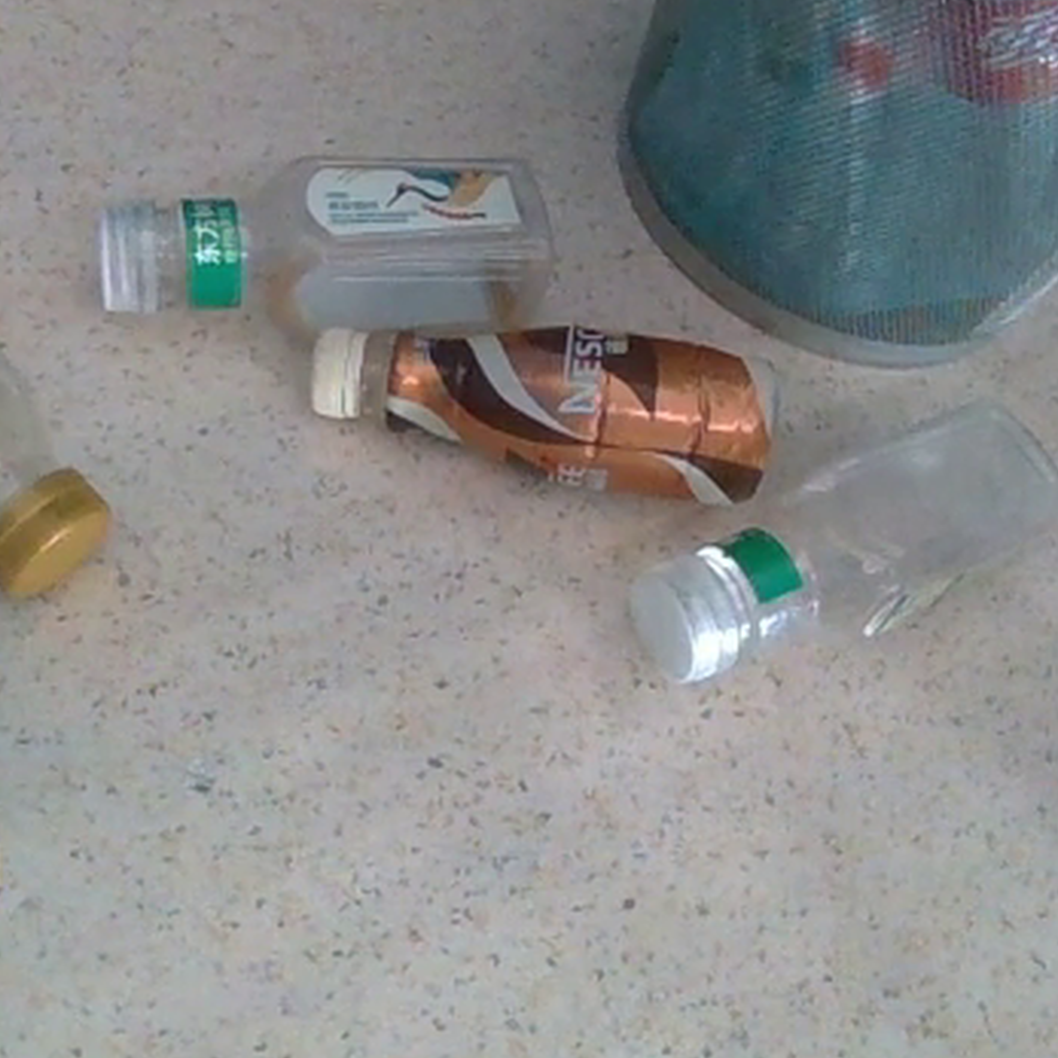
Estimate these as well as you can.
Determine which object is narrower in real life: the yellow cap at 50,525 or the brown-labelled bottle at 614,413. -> yellow cap
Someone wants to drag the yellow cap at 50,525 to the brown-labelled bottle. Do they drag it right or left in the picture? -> right
